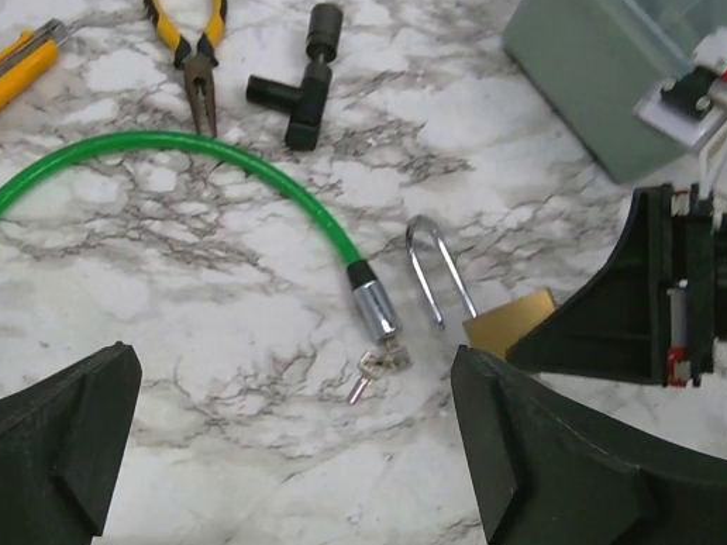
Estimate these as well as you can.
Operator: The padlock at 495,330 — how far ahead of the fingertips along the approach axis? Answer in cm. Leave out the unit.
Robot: 12
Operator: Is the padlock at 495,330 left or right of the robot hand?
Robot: right
